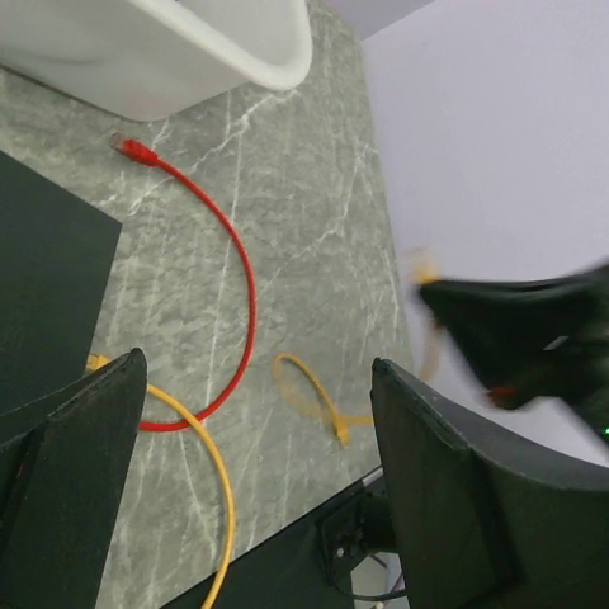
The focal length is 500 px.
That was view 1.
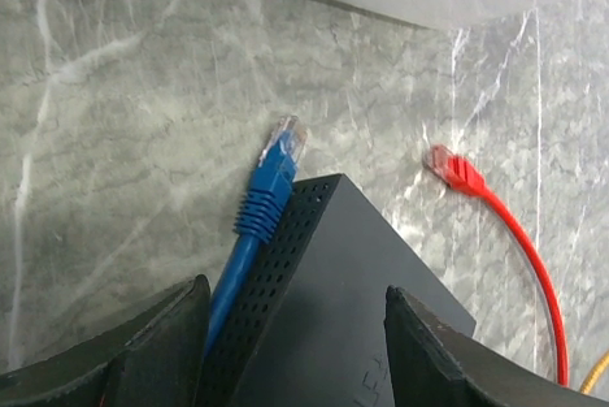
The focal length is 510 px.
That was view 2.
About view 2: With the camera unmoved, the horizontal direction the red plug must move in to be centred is left.
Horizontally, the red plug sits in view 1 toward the left.
